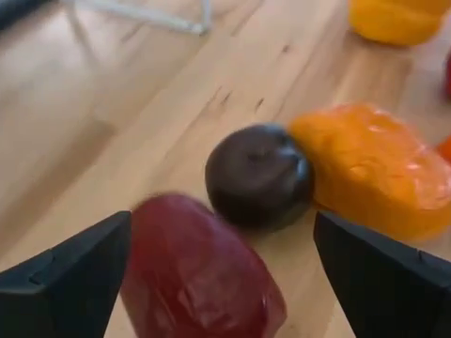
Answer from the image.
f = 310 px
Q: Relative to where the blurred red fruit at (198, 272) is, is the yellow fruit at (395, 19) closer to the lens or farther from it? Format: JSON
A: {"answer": "farther"}
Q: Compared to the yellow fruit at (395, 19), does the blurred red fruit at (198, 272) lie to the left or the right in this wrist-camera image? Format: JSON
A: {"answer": "left"}
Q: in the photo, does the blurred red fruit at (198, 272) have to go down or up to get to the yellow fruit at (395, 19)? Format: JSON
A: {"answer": "up"}
